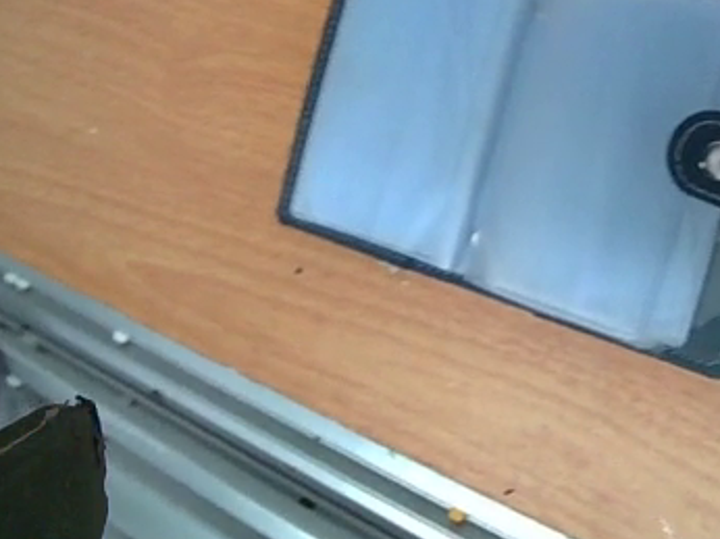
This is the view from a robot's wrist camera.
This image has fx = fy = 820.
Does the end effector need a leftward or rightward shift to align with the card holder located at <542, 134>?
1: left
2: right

2

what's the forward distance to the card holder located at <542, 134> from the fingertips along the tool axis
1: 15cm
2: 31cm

1

